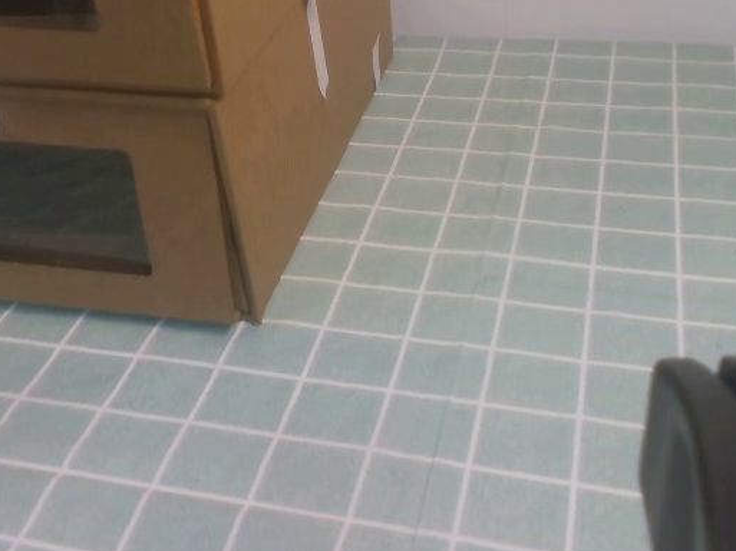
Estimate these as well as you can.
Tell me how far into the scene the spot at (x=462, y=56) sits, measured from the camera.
77.3 cm.
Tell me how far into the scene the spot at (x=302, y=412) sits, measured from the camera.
44.5 cm.
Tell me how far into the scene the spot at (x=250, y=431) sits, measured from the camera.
43.7 cm.
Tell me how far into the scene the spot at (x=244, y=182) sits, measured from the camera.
45.7 cm.
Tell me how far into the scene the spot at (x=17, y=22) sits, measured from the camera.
40.6 cm.
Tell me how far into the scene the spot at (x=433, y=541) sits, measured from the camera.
38.1 cm.
